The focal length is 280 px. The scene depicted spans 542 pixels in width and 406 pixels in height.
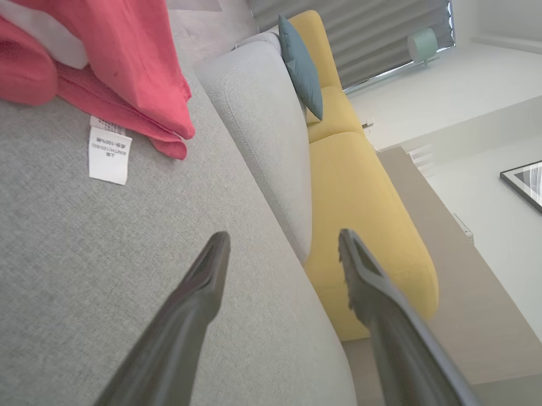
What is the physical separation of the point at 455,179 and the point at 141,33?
2056 millimetres

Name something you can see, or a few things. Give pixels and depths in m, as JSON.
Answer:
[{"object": "teal pillow", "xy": [302, 64], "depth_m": 1.614}, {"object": "garment", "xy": [107, 62], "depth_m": 0.151}]

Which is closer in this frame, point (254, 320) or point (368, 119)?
point (254, 320)

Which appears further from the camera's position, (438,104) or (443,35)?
(443,35)

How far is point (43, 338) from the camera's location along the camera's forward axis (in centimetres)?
12.5

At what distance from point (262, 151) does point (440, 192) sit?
1.565 metres

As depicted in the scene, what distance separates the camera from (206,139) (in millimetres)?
332

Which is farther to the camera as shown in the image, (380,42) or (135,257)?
(380,42)

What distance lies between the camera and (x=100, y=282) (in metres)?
0.157

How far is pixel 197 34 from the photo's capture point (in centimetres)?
146.1

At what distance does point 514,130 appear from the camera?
5.852 ft

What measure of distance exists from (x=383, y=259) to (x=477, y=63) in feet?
9.199

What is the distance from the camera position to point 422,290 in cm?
75.3

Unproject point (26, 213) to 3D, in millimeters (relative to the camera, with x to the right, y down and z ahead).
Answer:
(-119, 5, 135)

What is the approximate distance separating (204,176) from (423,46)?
3384 mm

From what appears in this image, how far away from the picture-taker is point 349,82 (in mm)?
3533

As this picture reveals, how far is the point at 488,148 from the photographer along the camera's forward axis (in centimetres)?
186.1

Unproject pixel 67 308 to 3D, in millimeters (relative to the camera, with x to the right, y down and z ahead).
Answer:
(-103, 53, 138)
